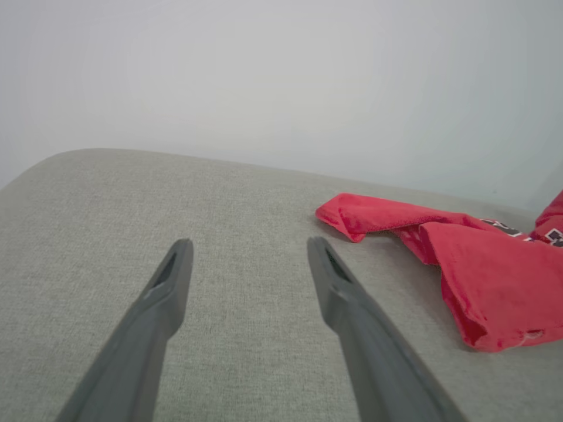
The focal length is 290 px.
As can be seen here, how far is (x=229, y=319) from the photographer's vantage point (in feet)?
0.71

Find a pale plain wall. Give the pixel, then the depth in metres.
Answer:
(230,71), 0.487 metres

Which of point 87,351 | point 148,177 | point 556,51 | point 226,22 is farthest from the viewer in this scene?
point 556,51

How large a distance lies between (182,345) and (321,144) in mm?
482

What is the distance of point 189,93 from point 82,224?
1.068 feet

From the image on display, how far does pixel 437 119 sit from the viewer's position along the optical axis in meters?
0.60

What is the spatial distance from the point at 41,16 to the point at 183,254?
22.09 inches

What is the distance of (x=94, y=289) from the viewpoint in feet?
0.69

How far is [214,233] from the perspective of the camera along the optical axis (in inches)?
11.16

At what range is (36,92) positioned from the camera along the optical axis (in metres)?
0.46

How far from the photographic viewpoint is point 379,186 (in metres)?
0.44

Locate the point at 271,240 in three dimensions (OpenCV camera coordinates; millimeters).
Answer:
(-10, 29, 290)

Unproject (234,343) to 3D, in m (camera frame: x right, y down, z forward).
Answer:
(-0.033, 0.093, 0.203)

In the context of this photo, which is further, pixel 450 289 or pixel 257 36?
pixel 257 36

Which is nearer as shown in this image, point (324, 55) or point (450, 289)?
point (450, 289)

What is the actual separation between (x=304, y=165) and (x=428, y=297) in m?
0.39

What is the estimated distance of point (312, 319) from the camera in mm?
230

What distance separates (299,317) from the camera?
8.98 inches
